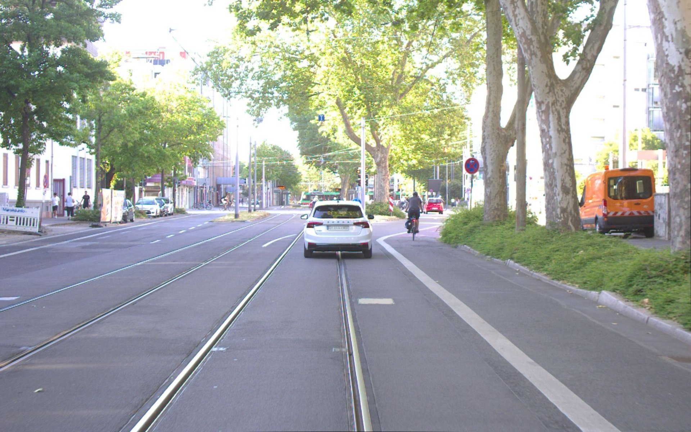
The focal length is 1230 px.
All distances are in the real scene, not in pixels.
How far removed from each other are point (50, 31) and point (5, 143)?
1634cm

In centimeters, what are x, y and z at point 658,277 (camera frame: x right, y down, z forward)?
(423, 87, 1652)

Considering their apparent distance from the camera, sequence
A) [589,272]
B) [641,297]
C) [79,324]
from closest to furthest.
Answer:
1. [79,324]
2. [641,297]
3. [589,272]

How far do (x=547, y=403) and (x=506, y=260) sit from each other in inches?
802

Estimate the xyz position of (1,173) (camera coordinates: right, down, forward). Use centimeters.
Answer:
(-1811, -203, 6545)

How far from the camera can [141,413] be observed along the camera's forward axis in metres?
8.47

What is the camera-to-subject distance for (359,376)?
10570 millimetres

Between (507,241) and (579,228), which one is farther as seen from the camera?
(507,241)

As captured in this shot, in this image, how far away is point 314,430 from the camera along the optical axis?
7.94 metres

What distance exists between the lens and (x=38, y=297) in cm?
1782

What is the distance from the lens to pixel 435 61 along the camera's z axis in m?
79.6

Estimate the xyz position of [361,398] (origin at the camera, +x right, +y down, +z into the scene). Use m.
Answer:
(0.14, 1.39, 9.25)

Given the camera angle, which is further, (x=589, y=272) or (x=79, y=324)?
(x=589, y=272)

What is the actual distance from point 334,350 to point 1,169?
5595 centimetres

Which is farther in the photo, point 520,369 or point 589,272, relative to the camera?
point 589,272

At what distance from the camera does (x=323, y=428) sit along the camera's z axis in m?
7.97

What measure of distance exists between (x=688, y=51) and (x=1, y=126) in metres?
42.3

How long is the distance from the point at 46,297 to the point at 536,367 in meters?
9.03

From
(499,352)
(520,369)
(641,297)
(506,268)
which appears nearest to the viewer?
(520,369)

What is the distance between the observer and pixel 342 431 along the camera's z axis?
7.98m

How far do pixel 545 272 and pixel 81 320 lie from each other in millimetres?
11562

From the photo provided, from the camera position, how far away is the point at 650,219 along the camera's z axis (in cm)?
4355

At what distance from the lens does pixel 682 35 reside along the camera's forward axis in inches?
671
